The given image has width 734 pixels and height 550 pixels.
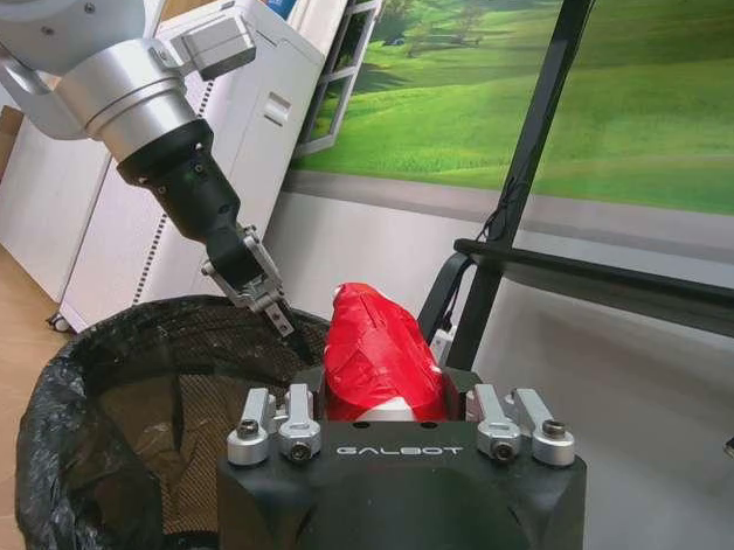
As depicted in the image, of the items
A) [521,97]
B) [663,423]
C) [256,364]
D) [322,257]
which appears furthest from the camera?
[322,257]

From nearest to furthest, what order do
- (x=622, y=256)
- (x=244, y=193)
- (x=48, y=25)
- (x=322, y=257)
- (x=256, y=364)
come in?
(x=48, y=25) → (x=256, y=364) → (x=622, y=256) → (x=244, y=193) → (x=322, y=257)

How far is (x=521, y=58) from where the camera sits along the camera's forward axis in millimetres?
1159

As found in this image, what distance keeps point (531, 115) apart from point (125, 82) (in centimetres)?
87.0

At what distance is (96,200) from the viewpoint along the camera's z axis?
149.8cm

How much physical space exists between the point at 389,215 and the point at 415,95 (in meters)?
0.375

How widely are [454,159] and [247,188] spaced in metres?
0.566

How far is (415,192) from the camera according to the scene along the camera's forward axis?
4.213 feet

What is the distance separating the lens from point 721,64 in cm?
87.5

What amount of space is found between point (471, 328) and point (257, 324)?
672 mm

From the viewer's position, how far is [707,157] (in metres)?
0.852

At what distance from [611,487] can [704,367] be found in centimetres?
26.8

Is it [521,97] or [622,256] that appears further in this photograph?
[521,97]

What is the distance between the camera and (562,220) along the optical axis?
1.002 metres

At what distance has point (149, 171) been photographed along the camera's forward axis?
0.960 ft

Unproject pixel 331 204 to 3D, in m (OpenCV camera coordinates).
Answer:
(-0.116, -0.228, 1.498)

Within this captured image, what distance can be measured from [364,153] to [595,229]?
75.3 cm

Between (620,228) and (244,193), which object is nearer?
(620,228)

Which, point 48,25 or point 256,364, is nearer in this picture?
point 48,25

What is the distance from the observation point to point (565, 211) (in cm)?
100.2

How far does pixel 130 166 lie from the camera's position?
0.290 meters

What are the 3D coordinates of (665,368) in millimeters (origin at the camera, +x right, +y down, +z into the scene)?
(535, 168, 821)

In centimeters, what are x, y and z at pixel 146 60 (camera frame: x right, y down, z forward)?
(-13.4, -13.1, 27.7)
